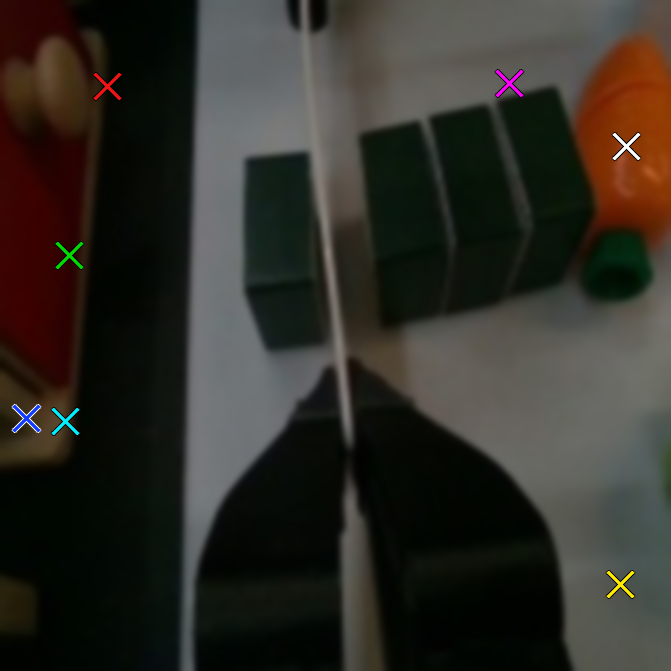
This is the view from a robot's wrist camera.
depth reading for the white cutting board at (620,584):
6.9 inches
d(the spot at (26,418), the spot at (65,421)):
0.5 inches
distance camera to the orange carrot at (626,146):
7.2 inches
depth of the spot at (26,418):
7.4 inches
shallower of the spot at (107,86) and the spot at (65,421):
the spot at (65,421)
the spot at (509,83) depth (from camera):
9.2 inches
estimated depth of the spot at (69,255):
8.2 inches
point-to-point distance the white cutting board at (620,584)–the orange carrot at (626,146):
4.2 inches
